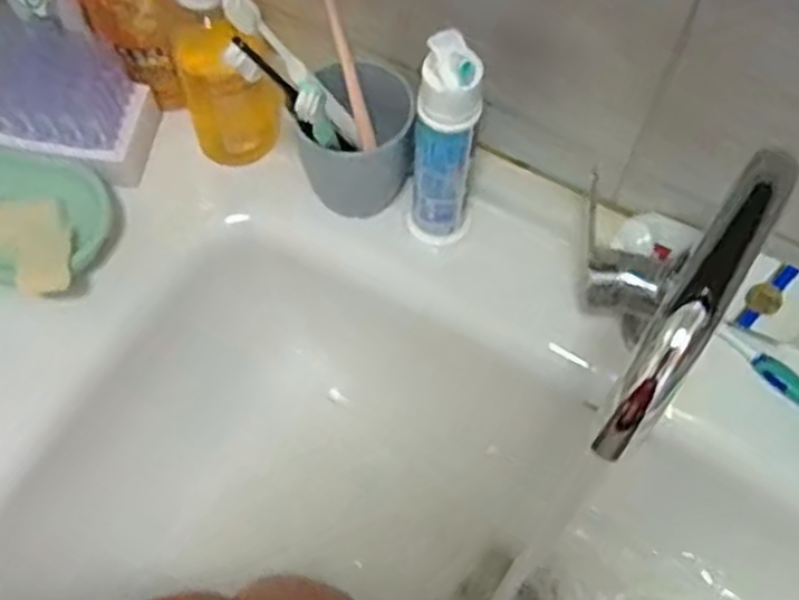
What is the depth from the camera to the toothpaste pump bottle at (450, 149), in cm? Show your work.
Edge pixels: (453, 28), (441, 244)
Actual span across the line of sight ≈ 14.0 cm
Span in pixels = sqrt((453 - 441)^2 + (244 - 28)^2) = 216 px
Focal length ≈ 840 px
Depth = focal length * actual span / span in pixels = 840 * 14.0 / 216 = 54.4 cm
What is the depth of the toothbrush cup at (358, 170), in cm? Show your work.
Edge pixels: (359, 59), (359, 218)
Actual span across the line of sight ≈ 10.8 cm
Span in pixels = 218 - 59 = 159 px
Depth = focal length * actual span / span in pixels = 840 * 10.8 / 159 = 57.1 cm
